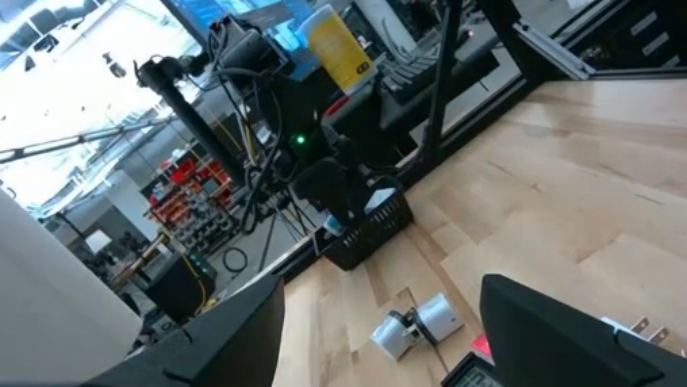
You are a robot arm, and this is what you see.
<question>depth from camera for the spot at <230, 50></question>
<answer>56.6 cm</answer>
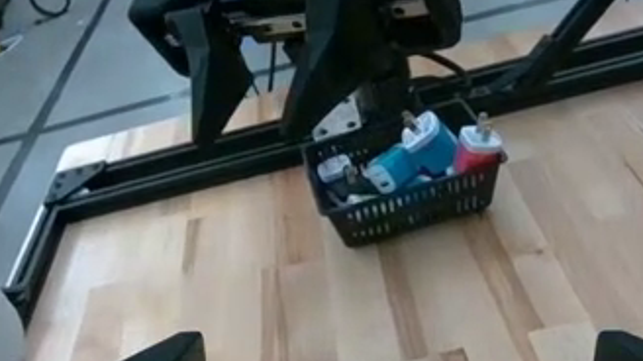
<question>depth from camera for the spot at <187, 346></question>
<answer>9.7 cm</answer>
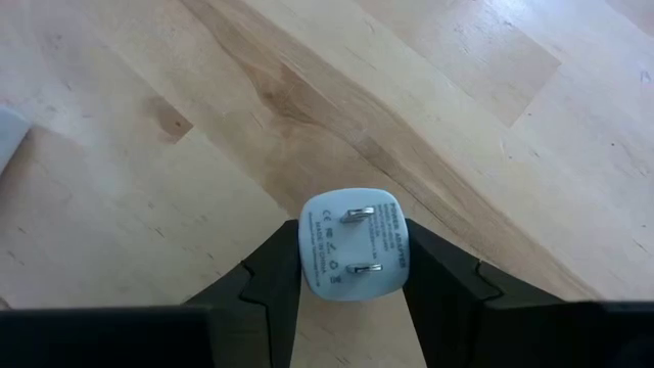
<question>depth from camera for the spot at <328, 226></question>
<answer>9.3 cm</answer>
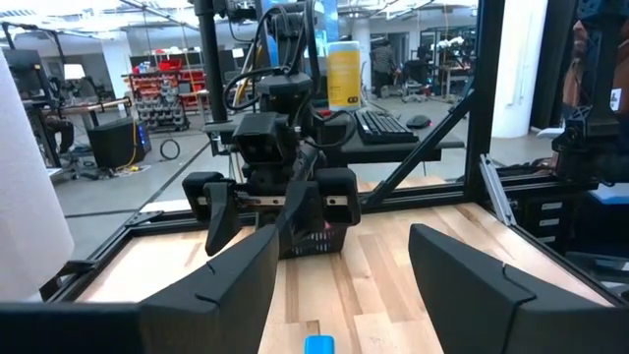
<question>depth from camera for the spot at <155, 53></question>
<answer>446.4 cm</answer>
